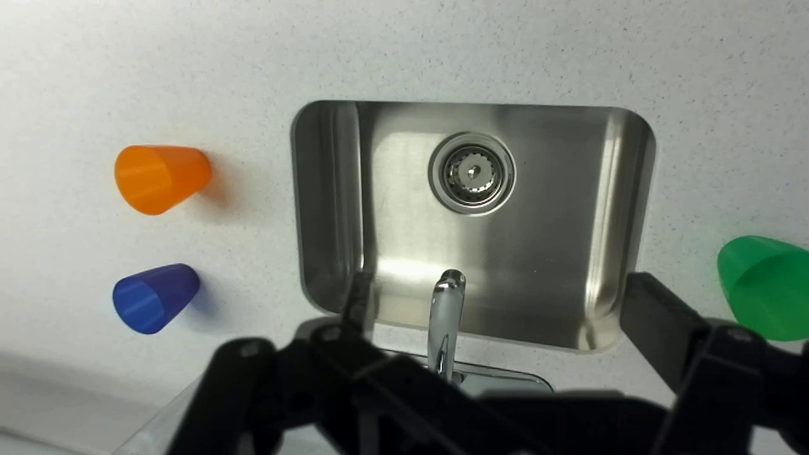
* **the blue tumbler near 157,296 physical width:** 6.9 cm
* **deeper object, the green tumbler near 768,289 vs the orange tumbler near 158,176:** the orange tumbler
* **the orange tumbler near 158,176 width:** 7.3 cm
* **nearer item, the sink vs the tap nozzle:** the tap nozzle
